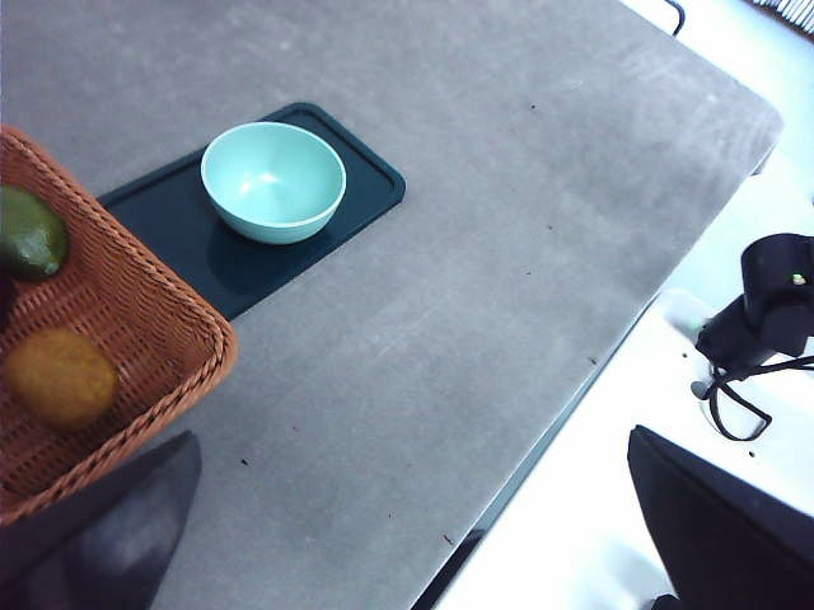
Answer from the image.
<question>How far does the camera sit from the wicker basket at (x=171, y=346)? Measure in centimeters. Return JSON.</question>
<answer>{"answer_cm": 43}</answer>
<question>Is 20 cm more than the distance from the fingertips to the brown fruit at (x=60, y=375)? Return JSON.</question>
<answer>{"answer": false}</answer>
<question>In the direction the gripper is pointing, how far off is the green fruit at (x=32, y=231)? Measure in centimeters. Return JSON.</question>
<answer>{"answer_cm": 30}</answer>
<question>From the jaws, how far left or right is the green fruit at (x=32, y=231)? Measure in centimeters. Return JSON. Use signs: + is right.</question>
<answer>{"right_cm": -27}</answer>
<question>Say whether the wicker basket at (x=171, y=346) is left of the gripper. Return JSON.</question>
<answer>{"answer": true}</answer>
